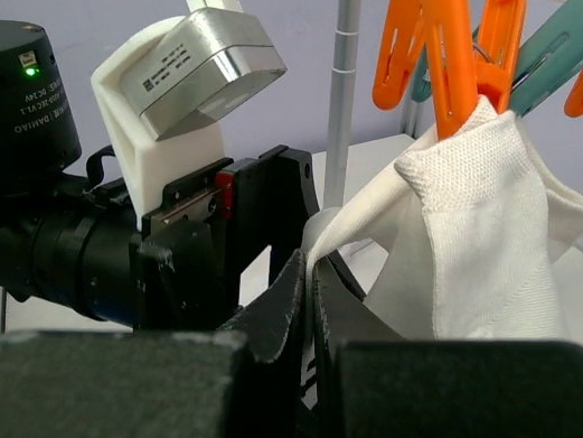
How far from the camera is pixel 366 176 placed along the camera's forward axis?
748 mm

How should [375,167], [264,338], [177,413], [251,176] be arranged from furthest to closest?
[375,167] > [251,176] > [264,338] > [177,413]

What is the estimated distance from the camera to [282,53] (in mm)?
703

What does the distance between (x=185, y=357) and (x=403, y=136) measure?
89.1 cm

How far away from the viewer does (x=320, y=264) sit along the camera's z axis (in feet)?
0.421

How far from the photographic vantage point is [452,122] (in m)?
0.118

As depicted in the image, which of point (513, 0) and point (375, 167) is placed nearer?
point (513, 0)

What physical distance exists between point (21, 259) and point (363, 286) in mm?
410

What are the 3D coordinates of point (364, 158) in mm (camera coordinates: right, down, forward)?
(134, -111, 799)

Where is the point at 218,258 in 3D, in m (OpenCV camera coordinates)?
(-0.032, 0.017, 0.196)

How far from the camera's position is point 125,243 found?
17.9 cm

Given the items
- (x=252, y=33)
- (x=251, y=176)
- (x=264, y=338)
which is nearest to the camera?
(x=264, y=338)

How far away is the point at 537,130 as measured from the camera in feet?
2.100

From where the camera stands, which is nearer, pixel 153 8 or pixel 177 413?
pixel 177 413

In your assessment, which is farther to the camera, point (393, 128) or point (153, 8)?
point (393, 128)

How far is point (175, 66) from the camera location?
14.3 cm

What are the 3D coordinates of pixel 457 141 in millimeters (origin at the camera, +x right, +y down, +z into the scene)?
(44, -21, 114)

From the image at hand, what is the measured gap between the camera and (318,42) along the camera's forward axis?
0.716 meters

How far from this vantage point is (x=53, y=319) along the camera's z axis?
50.2cm

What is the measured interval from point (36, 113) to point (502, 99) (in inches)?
6.50

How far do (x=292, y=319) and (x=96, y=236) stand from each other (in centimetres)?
12.3

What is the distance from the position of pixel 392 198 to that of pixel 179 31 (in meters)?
0.085

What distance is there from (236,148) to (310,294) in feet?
2.227
